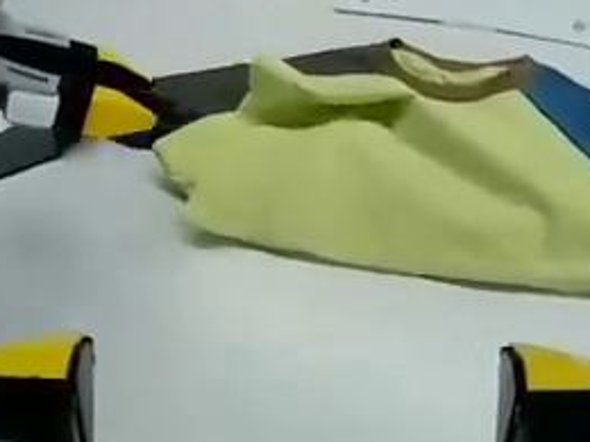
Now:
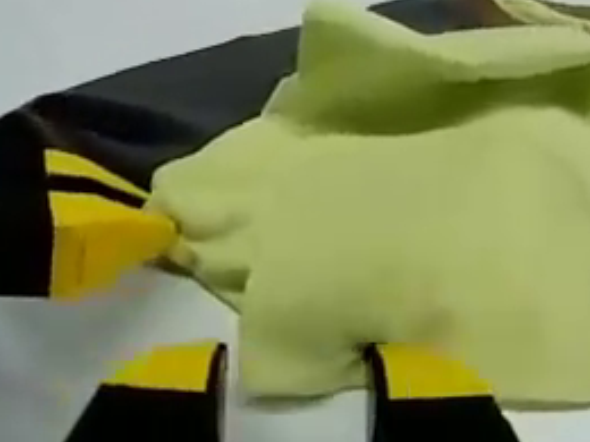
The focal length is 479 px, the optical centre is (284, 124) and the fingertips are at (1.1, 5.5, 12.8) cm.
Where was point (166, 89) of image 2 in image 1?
[192, 90]
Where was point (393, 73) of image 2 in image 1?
[289, 96]
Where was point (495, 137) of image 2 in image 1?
[326, 133]
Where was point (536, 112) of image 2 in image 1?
[361, 123]
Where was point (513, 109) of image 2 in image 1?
[347, 121]
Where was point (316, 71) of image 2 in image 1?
[257, 91]
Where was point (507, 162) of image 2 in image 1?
[329, 145]
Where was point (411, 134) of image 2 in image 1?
[294, 129]
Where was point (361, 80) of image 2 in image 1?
[275, 98]
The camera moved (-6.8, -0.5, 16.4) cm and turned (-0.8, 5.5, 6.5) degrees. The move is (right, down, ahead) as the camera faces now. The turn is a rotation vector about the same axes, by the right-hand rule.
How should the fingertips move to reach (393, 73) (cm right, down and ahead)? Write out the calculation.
Match in image 1: (289, 96)
Lens distortion: small
With the camera's turn undone = (289, 96) rotated by (0.8, -5.5, -6.5) degrees = (239, 91)
Shift in x = 239 − 393 = -154 px
Pixels from centre = 239 − 284 = -45 px
Depth = (focal length × move right − pixels from centre × move ahead) ÷ shift = (479 × (-6.8) − (-45) × 16.4) ÷ (-154) = (-3257.2 − (-738)) ÷ (-154) = -2519.2 ÷ (-154) = 16.4 cm
Right of the camera = (x − centre x) × depth ÷ focal length = (393 − 284) × 16.4 ÷ 479 = 3.7 cm
Down from the camera = (y − centre y) × depth ÷ focal length = (73 − 124) × 16.4 ÷ 479 = -1.7 cm
From the fingertips = (right, down, depth) − fingertips = (3.7, -1.7, 16.4) − (1.1, 5.5, 12.8) = (2.6, -7.2, 3.6) cm
Would the fingertips close on that exact spot? no
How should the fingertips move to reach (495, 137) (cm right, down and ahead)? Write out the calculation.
Match in image 1: (326, 133)
Lens distortion: too large to triangulate
Estimated depth ≈ 14.3 cm
Right of the camera ≈ 6.8 cm
Down from the camera ≈ 0.4 cm
From the fingertips = (right, down, depth) − fingertips = (6.8, 0.4, 14.3) − (1.1, 5.5, 12.8) = (5.7, -5.1, 1.5) cm
Would the fingertips close on that exact spot? no
